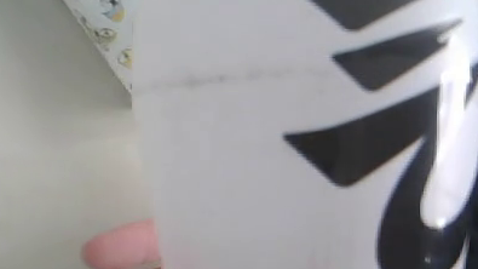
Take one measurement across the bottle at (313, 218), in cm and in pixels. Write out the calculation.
Physical span ≈ 5.0 cm
Edges: (155, 218), (465, 218)
Span in pixels = 465 - 155 = 310 px
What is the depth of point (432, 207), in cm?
9.0
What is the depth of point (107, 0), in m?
0.281
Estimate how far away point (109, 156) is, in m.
0.314
